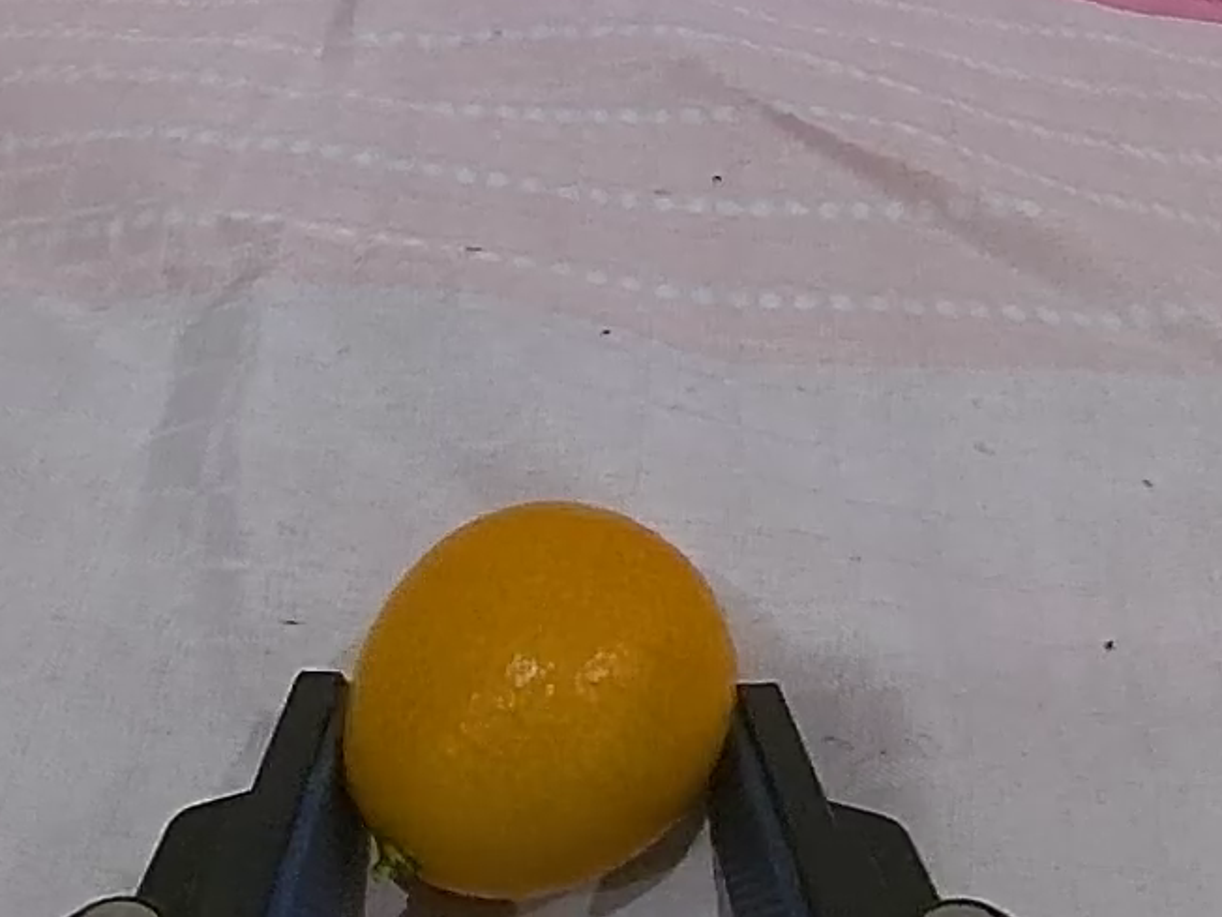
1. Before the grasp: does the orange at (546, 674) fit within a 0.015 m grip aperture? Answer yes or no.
no
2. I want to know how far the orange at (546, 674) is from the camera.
9.4 cm
